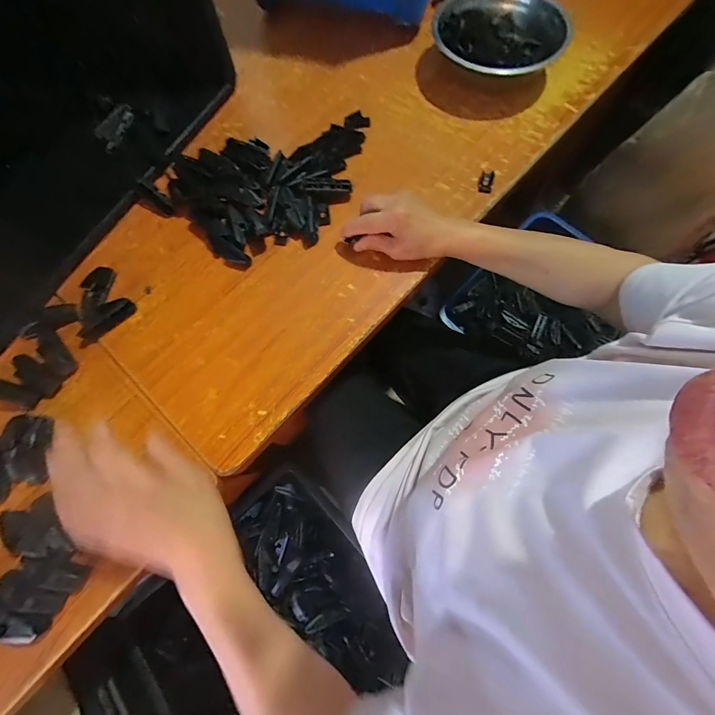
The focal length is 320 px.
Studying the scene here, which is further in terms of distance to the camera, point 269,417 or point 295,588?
point 295,588

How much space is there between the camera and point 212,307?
16.58 inches

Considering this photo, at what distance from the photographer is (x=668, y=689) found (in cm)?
12.1

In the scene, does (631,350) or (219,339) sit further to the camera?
(219,339)

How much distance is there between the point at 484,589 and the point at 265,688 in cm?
18.9

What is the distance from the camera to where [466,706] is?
0.190 meters

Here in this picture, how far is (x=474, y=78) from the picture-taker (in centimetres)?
48.4

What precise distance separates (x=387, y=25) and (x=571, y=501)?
78.4 cm

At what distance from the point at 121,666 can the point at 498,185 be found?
1.000 metres

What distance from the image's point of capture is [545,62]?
1.616ft

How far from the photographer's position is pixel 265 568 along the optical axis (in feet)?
1.995

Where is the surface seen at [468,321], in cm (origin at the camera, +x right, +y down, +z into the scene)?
(26.4, -8.6, 76.7)

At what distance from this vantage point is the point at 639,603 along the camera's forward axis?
14.2 cm

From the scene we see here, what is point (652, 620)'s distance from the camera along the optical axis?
0.136 metres

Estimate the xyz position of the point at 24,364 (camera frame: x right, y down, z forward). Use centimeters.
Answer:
(-41.4, 0.8, 40.1)

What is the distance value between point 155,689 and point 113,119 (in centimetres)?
92.5

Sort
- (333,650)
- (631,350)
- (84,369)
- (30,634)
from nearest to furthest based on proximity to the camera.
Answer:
(631,350) → (30,634) → (84,369) → (333,650)

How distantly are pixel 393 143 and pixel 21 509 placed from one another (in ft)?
2.197

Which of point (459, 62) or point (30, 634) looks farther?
point (459, 62)

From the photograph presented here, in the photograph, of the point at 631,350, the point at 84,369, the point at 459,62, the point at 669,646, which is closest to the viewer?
the point at 669,646

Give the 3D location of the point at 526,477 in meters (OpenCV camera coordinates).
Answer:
(0.122, 0.087, 0.233)

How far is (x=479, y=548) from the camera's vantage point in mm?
227

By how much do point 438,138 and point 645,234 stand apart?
0.672 m
